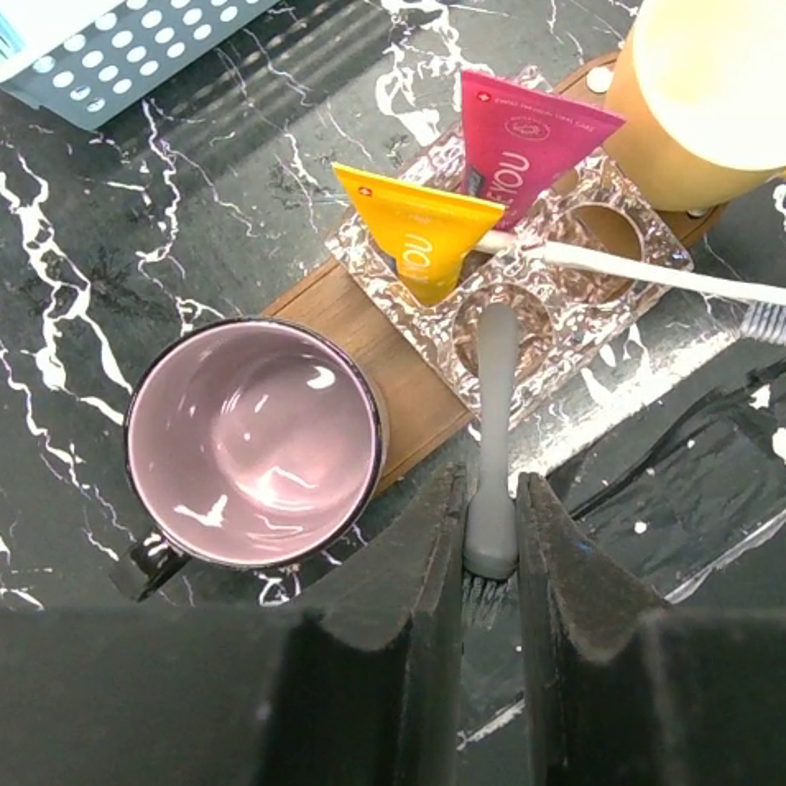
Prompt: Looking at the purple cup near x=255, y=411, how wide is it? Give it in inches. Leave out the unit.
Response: 3.5

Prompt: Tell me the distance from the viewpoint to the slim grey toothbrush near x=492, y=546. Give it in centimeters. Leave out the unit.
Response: 12.4

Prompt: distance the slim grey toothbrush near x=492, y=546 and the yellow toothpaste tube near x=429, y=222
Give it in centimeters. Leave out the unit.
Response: 11.7

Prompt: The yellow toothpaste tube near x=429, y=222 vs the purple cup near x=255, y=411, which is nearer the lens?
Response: yellow toothpaste tube

